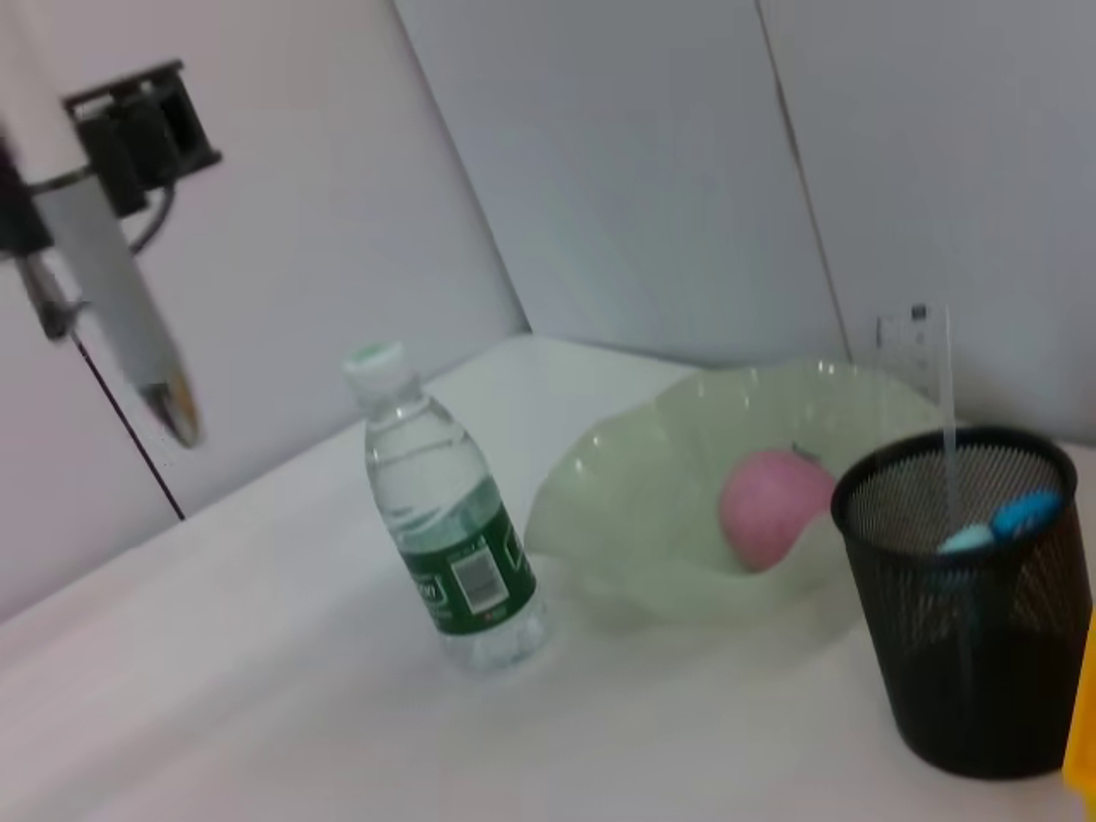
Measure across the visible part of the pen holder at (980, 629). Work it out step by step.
Actual size ≈ 11.4 cm
Edges: (951, 465), (988, 778)
Size in the image = √((988 - 951)² + (778 - 465)²) = 315 px
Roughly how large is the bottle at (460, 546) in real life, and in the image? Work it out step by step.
Actual size ≈ 18.0 cm
Edges: (366, 348), (515, 661)
Size in the image = √((515 - 366)² + (661 - 348)²) = 347 px
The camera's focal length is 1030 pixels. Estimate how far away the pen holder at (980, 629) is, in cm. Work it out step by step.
Depth = focal length × actual size / size in the image = 1030 × 11.4 / 315 = 37.3 cm
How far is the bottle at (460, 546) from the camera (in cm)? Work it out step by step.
Depth = focal length × actual size / size in the image = 1030 × 18.0 / 347 = 53.4 cm
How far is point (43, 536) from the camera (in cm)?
85.0
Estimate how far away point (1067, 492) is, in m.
0.346
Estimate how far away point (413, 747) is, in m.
0.514
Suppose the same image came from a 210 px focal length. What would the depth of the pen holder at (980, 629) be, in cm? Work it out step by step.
Depth = focal length × actual size / size in the image = 210 × 11.4 / 315 = 7.6 cm
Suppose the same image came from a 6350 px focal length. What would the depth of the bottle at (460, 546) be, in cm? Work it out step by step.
Depth = focal length × actual size / size in the image = 6350 × 18.0 / 347 = 329.4 cm
